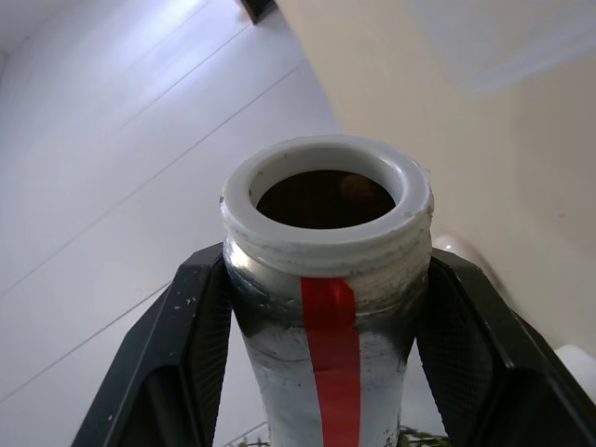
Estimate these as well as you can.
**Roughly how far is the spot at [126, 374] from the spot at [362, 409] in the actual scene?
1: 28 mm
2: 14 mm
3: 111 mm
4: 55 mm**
4

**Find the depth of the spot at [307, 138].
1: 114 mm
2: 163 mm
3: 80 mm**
3

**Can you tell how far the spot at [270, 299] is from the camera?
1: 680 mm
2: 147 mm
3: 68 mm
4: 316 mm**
3

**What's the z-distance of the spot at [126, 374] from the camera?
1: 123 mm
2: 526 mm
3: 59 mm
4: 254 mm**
3

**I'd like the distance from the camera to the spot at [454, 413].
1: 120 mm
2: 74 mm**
2

